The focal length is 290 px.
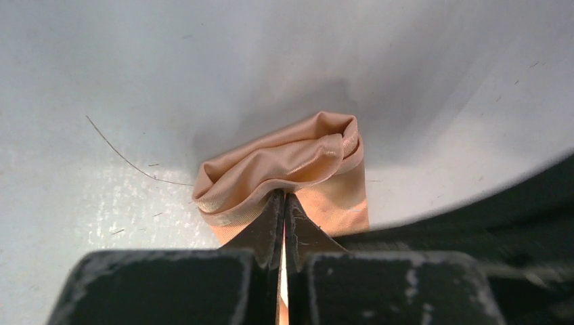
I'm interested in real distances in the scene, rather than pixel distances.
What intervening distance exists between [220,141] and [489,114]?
20.0 cm

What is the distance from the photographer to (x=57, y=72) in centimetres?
8.6

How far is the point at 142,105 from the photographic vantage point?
0.102 meters

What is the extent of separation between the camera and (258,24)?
102 mm

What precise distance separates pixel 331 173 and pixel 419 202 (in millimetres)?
154

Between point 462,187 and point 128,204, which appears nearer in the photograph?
point 128,204

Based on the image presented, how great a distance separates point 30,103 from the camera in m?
0.087

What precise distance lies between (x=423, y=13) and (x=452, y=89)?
6.2cm

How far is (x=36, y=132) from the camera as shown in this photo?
9.3cm

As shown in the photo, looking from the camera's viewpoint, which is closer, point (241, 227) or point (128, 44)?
point (128, 44)

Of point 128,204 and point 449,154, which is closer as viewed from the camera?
point 128,204

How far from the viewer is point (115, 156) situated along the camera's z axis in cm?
10.9

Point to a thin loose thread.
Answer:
(122,156)

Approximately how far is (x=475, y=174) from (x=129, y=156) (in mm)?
284

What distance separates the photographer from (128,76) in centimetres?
9.4

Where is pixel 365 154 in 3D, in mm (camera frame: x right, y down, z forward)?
(46, -6, 176)

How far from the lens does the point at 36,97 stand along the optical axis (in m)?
0.087

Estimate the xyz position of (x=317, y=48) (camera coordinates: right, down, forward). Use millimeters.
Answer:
(12, -47, 118)

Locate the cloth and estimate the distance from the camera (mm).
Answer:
(291,159), 127 mm
